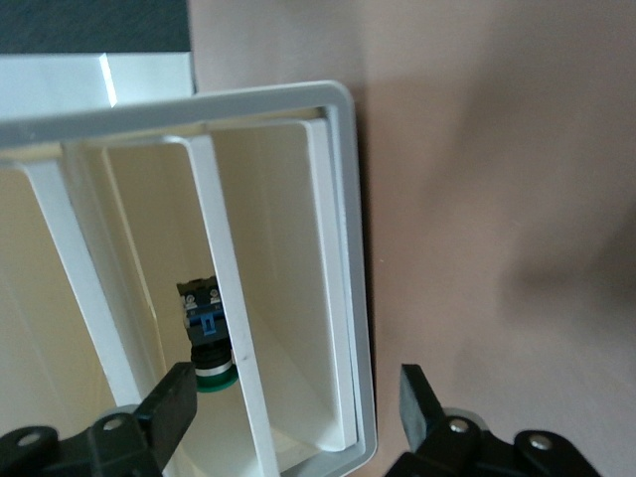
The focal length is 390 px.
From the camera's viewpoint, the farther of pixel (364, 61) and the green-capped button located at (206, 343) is the green-capped button located at (206, 343).
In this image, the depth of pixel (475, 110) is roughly 6 in.
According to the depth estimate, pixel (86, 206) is 8 in from the camera.
